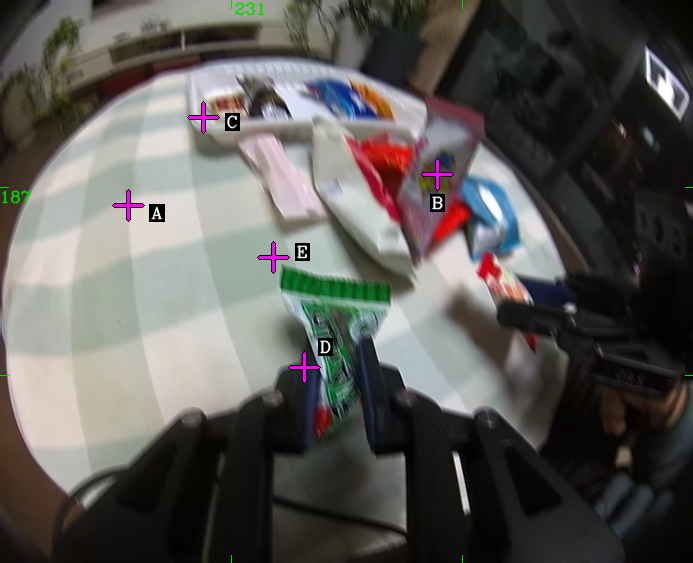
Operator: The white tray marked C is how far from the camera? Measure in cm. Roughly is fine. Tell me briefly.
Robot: The white tray marked C sits about 20 cm away.
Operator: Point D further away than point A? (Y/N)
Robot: N
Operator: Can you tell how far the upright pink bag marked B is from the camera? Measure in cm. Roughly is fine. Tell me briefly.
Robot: Roughly 16 cm.
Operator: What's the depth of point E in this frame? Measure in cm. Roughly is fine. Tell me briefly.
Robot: Close to 18 cm.
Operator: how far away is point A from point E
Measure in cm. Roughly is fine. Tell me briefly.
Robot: Looks like 13 cm.
